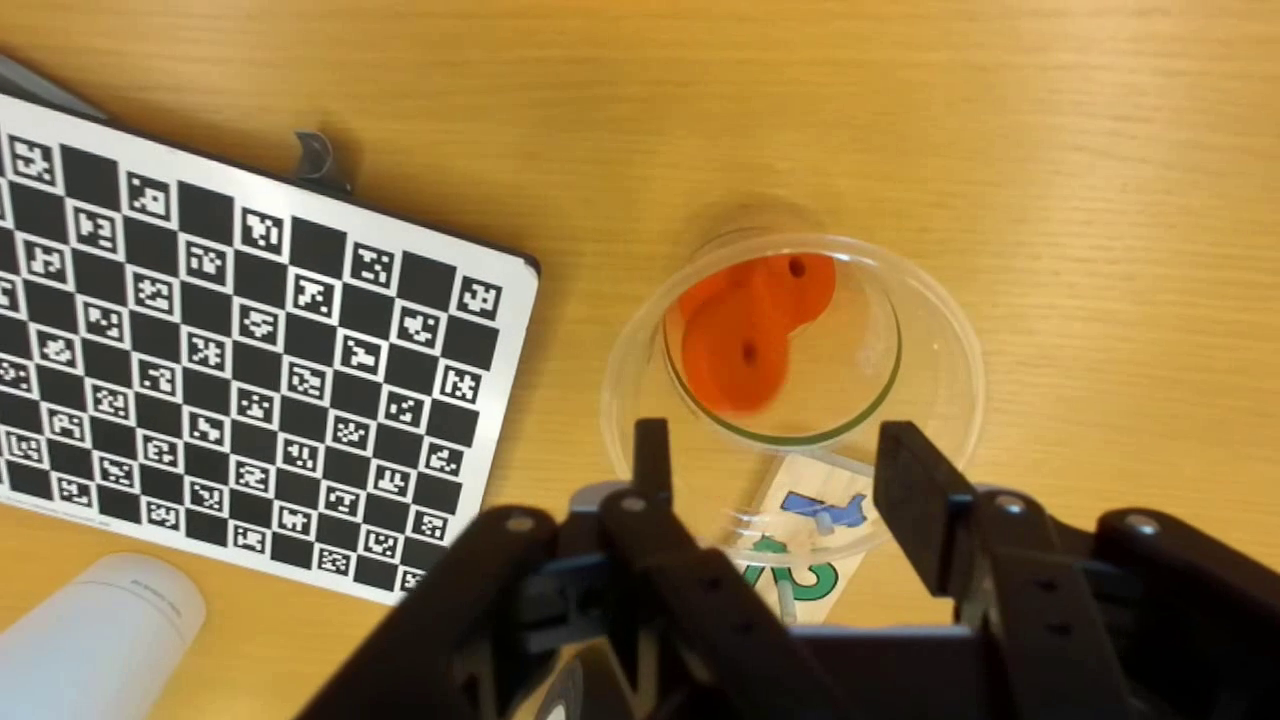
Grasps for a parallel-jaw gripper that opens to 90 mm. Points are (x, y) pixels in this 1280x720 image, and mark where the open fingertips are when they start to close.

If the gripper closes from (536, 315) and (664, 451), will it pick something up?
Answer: No

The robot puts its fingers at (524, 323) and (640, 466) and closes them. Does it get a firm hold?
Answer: No

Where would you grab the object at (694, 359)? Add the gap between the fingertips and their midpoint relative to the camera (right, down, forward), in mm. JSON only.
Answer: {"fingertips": [[729, 194], [784, 394]], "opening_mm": 84, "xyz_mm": [43, -24, 274]}

